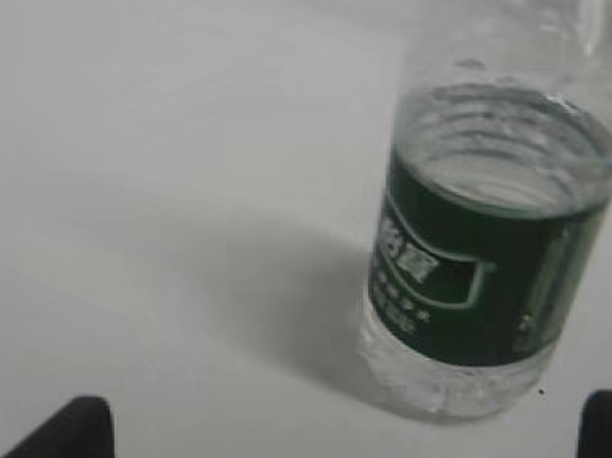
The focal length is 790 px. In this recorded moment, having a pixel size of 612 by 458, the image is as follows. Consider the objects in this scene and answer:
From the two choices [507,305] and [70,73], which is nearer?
[507,305]

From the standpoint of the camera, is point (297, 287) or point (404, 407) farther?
point (297, 287)

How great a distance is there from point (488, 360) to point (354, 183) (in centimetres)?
12.1

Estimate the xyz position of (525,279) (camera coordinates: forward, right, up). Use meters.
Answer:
(0.184, 0.051, -0.012)

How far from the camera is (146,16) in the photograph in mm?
404

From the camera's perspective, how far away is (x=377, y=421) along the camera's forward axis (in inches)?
8.73

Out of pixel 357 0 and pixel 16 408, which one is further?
pixel 357 0

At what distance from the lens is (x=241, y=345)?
0.242 metres

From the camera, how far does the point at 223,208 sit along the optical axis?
0.292m

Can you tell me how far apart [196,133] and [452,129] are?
18.1cm

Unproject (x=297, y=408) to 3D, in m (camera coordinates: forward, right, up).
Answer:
(0.224, -0.002, -0.051)

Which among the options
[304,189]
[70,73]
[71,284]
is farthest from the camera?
[70,73]

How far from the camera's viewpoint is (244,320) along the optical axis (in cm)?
25.0

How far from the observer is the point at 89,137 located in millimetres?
321

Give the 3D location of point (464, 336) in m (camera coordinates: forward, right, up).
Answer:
(0.196, 0.039, -0.027)

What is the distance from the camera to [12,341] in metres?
0.239

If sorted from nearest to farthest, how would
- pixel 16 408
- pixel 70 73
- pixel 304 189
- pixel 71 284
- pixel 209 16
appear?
1. pixel 16 408
2. pixel 71 284
3. pixel 304 189
4. pixel 70 73
5. pixel 209 16

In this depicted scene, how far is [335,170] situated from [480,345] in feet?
0.429

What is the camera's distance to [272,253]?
27.4 centimetres

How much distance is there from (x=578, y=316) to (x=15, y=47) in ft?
0.904

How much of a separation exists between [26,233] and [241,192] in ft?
0.251

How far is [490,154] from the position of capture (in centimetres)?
16.8

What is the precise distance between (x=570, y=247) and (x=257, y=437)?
0.097 metres
